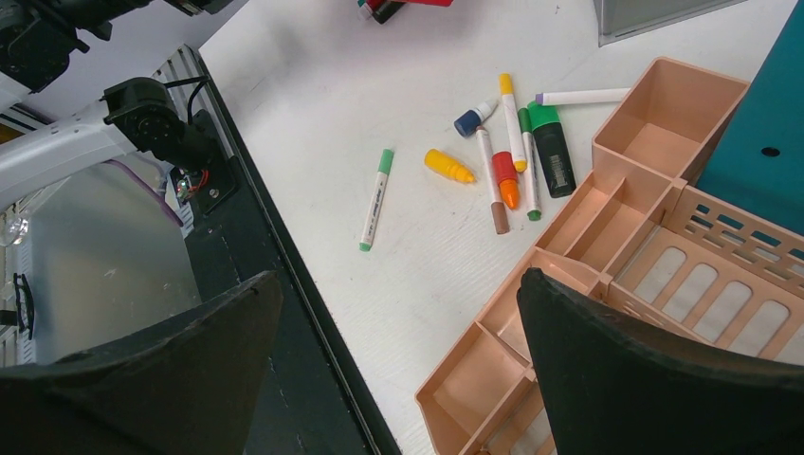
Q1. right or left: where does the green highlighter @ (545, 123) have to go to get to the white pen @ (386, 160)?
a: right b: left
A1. b

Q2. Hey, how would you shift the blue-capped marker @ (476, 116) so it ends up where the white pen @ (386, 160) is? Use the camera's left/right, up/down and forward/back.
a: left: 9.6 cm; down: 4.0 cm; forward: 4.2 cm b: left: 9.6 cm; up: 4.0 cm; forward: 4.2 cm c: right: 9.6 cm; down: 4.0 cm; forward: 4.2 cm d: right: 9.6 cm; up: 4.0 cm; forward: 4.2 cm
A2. a

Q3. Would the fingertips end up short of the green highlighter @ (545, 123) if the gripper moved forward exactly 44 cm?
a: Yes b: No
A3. b

